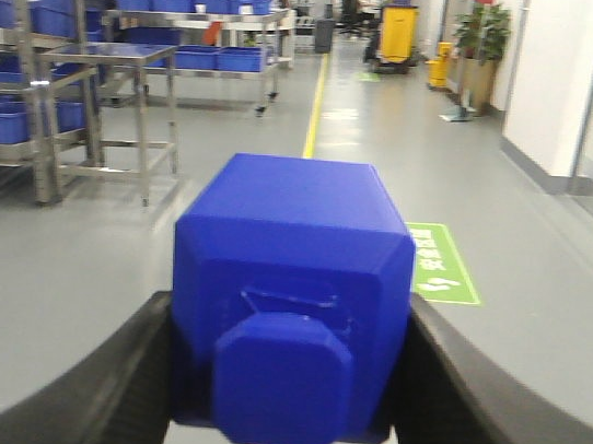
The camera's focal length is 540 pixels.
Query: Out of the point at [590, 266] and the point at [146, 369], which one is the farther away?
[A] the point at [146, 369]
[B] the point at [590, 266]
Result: B
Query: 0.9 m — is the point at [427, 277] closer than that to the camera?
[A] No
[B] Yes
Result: A
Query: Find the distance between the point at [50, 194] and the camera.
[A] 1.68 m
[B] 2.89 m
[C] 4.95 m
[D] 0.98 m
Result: B
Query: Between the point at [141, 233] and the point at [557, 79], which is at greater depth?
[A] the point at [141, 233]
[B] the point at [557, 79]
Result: B
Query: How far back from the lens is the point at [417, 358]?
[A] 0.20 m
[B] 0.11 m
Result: B
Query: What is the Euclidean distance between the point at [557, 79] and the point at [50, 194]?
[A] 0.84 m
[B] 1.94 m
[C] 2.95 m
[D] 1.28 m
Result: C
